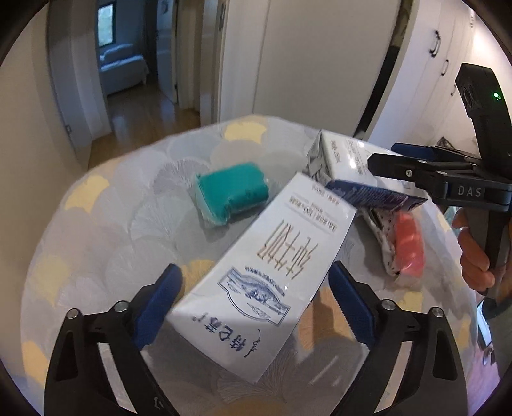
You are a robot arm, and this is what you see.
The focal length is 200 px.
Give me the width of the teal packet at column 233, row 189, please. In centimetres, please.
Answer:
About 4 centimetres, judging by the image.
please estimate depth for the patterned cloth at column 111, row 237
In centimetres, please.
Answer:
The patterned cloth at column 111, row 237 sits about 13 centimetres away.
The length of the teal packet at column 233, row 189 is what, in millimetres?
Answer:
Around 56 millimetres long.
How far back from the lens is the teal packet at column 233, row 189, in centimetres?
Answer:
It's 14 centimetres away.
